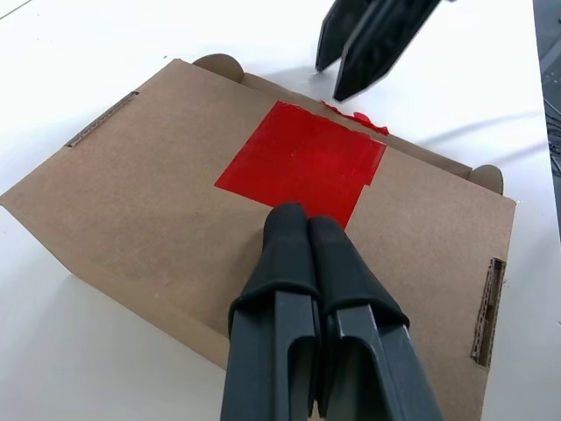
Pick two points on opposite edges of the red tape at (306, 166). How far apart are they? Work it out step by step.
Real size ≈ 4.6 cm
Opposite edges: (245, 142), (362, 189)
Size in pixels = sqrt((362 - 245)^2 + (189 - 142)^2) = 126 px
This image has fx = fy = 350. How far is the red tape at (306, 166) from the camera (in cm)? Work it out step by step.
Distance = focal length * real size / size in pixels = 350 * 4.6 / 126 = 12.8 cm
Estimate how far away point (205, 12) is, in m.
0.278
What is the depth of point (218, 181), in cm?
11.6
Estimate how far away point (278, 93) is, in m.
0.222
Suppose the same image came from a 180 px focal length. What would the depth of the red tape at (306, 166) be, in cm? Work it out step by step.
Distance = focal length * real size / size in pixels = 180 * 4.6 / 126 = 6.6 cm
